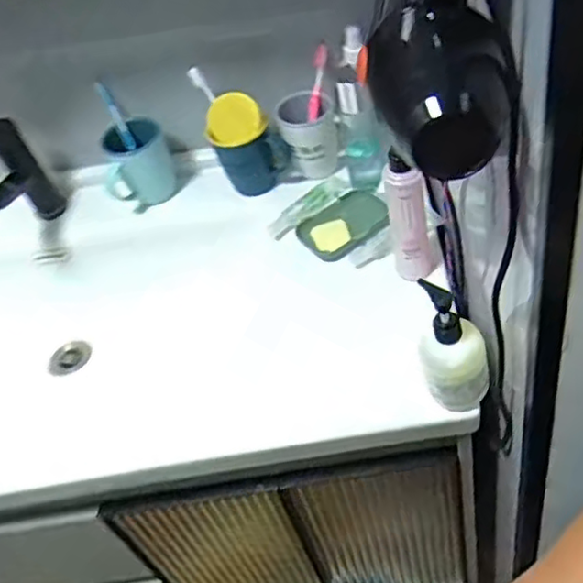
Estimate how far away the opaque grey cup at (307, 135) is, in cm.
95.7
